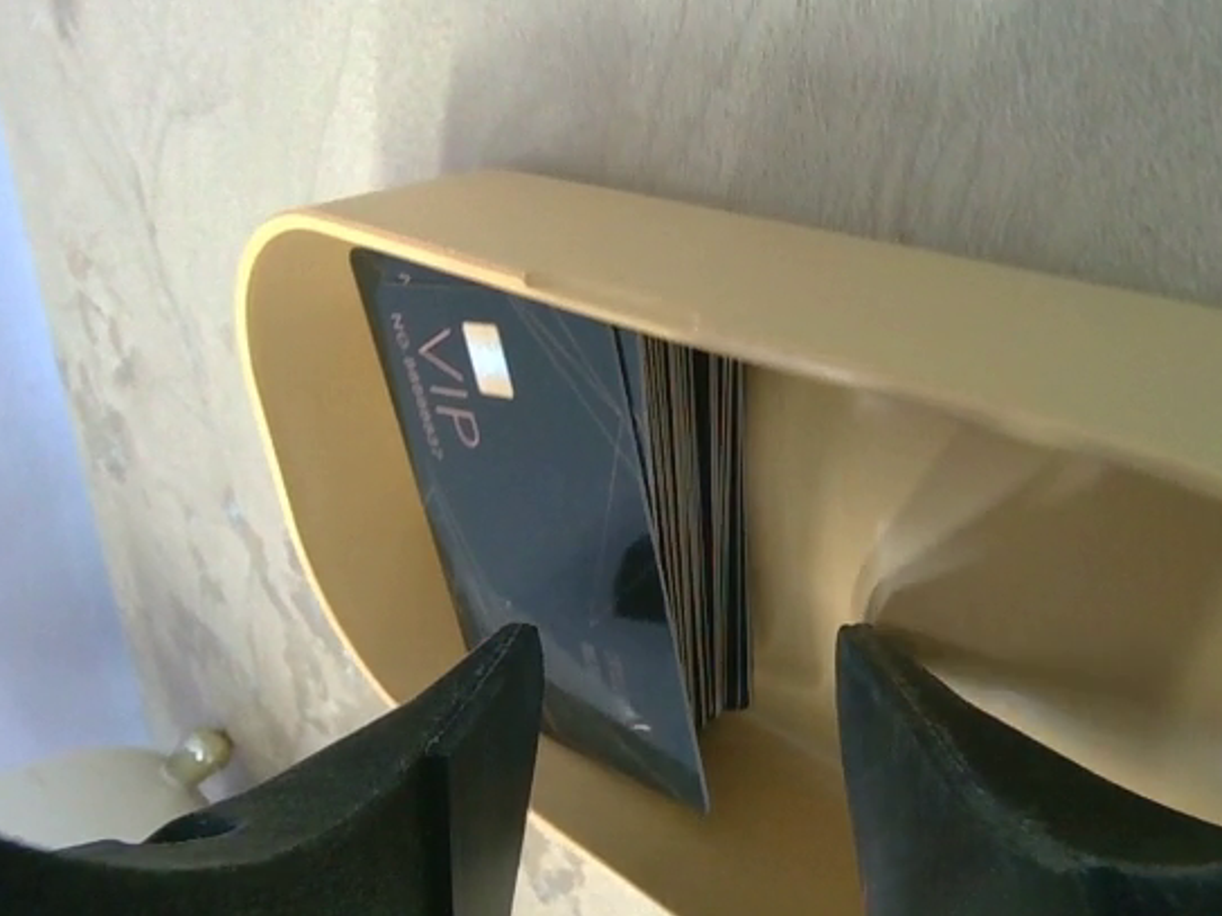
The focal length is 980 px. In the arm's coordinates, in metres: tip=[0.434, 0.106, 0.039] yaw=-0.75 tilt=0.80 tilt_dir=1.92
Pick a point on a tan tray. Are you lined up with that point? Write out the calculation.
Tan tray: at (1187, 530)
Spot straight below the gripper: (697, 637)
Error right in the picture ≈ 0.058 m
Error up in the picture ≈ 0.035 m
Picture right, in the arm's axes = (cos(yaw), sin(yaw)) = (cos(-0.75), sin(-0.75)) = (0.732, -0.682)
Picture up, in the arm's axes = (-sin(yaw), cos(yaw)) = (0.682, 0.732)
Move = error right × picture right + error up × picture up = 0.058 × (0.732, -0.682) + 0.035 × (0.682, 0.732) = (0.066, -0.014) m
Target = tip + move = (0.434, 0.106) + (0.066, -0.014) = (0.500, 0.092) m
Distance to move = √(0.066² + (-0.014)²) = 0.067 m
Lined up (within 0.02 m)? 0.067 ≥ 0.02, so no
